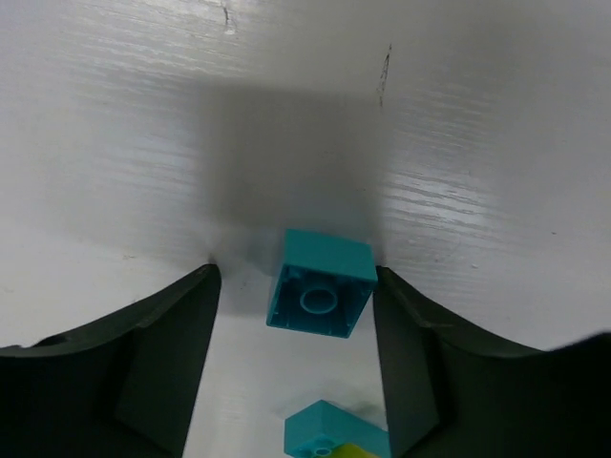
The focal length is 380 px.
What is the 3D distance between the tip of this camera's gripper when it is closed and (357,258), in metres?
0.032

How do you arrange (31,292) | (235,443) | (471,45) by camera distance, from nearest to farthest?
(471,45) → (31,292) → (235,443)

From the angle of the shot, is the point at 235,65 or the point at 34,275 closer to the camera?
the point at 235,65

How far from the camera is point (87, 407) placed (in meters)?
0.065

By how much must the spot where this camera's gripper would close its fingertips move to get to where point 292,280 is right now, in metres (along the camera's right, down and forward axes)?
(0.002, 0.000, -0.021)

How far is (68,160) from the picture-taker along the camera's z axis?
0.400 ft

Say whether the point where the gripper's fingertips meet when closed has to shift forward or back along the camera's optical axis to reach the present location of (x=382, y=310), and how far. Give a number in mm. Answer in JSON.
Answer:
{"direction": "back", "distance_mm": 25}

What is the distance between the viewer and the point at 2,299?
0.160 metres

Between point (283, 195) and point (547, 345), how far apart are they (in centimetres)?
15.1

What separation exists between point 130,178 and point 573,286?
0.179 meters

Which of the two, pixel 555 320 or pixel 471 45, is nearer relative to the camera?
pixel 471 45

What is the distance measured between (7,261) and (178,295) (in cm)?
9.1

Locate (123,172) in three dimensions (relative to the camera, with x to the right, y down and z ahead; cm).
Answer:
(-6.1, -2.0, 12.4)

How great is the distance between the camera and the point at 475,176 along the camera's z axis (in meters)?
0.125

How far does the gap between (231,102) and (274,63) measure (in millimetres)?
17

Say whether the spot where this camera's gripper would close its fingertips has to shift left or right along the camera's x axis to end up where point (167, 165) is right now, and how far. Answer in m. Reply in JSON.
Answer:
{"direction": "left", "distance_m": 0.039}

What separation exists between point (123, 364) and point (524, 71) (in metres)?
0.127

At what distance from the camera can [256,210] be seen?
0.437 ft

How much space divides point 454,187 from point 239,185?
7.4cm

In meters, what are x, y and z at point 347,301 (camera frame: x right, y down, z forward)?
(0.015, 0.024, 0.134)

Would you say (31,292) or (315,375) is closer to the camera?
(31,292)

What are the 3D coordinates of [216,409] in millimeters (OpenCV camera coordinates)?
(-51, 102, 214)

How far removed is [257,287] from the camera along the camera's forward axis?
0.511ft

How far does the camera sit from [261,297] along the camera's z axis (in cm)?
15.9

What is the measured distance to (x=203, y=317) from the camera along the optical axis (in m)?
0.130

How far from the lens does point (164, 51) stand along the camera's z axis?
10.3cm

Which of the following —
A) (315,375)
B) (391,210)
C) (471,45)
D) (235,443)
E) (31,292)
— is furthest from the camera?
(235,443)
